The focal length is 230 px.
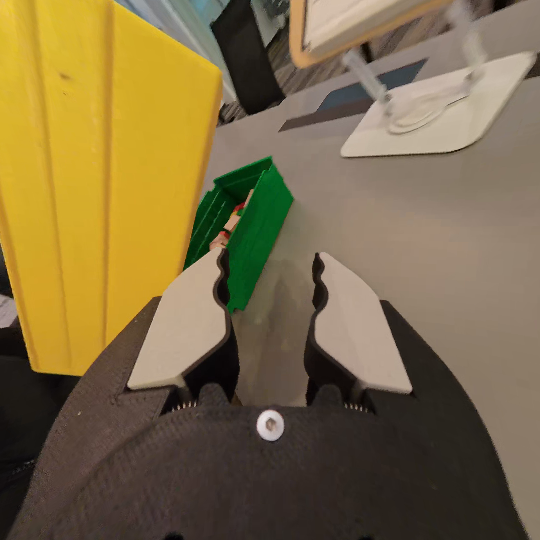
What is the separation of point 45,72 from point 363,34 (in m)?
0.351

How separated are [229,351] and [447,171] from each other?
1.226 feet

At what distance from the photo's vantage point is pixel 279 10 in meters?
4.412

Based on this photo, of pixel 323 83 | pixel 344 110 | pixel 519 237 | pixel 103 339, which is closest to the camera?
pixel 103 339

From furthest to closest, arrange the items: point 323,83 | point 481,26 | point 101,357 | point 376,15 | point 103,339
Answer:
point 323,83 → point 481,26 → point 376,15 → point 103,339 → point 101,357

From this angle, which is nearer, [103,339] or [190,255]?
[103,339]

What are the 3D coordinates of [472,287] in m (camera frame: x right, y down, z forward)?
(0.202, 0.017, 0.227)

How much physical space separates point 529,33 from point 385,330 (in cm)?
54.1

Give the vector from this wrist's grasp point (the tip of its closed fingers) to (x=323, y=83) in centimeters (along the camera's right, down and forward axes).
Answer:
(16.2, -55.3, 54.1)

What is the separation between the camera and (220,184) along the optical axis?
566mm

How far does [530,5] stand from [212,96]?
1.878 feet

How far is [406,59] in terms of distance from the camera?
1.568 ft

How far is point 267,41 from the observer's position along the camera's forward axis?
4.674 m

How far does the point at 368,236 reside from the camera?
0.330 meters

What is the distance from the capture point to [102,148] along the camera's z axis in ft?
0.399

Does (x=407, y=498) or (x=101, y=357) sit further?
(x=101, y=357)

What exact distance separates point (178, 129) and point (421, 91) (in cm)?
47.4

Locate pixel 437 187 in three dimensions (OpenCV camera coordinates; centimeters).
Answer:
(22.2, -10.9, 30.0)

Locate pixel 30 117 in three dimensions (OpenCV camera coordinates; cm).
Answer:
(-11.9, -7.5, 11.2)

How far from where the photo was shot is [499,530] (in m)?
0.040

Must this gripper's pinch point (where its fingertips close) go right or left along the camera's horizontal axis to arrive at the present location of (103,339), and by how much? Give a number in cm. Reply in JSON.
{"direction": "left", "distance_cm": 14.3}

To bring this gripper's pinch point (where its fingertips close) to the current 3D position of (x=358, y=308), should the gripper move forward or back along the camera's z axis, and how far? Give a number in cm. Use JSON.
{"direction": "back", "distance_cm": 5.8}

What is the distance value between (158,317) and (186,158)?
0.315ft

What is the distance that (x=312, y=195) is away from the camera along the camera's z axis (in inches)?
18.06

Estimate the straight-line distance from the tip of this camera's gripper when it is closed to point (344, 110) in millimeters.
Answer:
567

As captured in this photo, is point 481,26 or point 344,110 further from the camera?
point 344,110

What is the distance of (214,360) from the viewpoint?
68 millimetres
